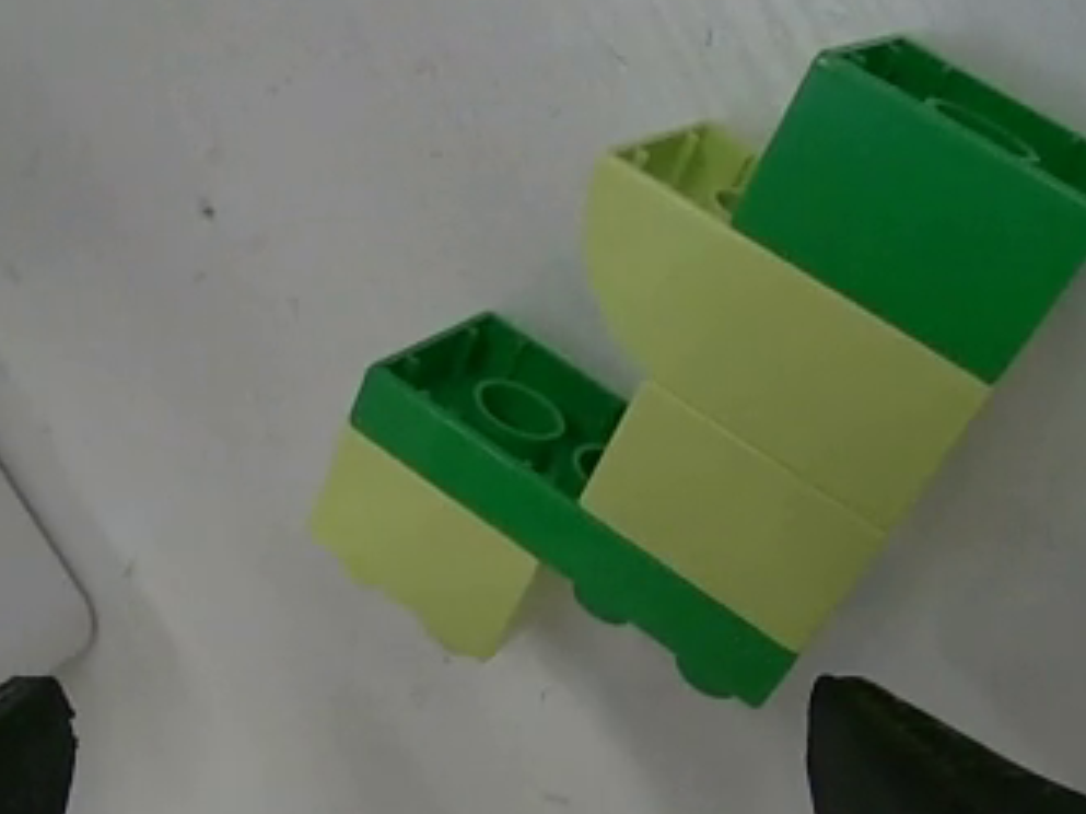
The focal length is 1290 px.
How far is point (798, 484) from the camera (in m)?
0.138
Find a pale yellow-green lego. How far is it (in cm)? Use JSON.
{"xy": [785, 362], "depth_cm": 13.4}
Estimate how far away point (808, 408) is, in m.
0.134
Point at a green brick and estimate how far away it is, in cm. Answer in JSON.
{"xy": [933, 198], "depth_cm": 12.1}
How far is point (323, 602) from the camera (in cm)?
22.2
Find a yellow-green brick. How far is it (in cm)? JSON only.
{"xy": [408, 543], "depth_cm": 16.8}
